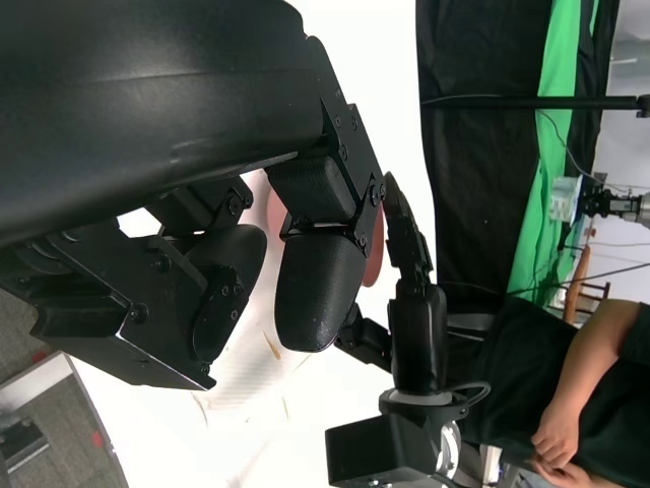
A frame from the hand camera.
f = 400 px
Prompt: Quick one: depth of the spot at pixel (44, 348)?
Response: 90.4 cm

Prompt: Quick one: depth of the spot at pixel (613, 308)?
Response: 84.4 cm

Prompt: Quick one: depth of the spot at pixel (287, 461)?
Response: 48.0 cm

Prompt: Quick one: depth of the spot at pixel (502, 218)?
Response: 96.6 cm

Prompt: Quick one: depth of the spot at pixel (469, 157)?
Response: 93.5 cm

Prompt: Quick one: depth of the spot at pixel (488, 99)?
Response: 83.5 cm

